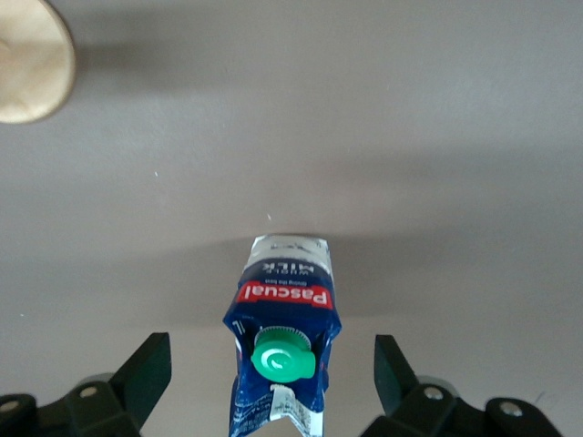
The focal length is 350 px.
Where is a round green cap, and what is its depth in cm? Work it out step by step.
Position in the image: (282, 357)
Endpoints: (252, 355), (313, 355)
Apparent size = 313 − 252 = 61 px
Real size ≈ 3.3 cm
Depth = focal length × real size / apparent size = 350 × 3.3 / 61 = 18.9 cm
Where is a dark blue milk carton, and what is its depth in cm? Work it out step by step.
Position in the image: (282, 319)
Endpoints: (235, 335), (336, 335)
Apparent size = 336 − 235 = 101 px
Real size ≈ 5.8 cm
Depth = focal length × real size / apparent size = 350 × 5.8 / 101 = 20.1 cm
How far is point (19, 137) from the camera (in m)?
0.353
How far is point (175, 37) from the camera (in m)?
0.333
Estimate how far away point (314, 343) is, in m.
0.201
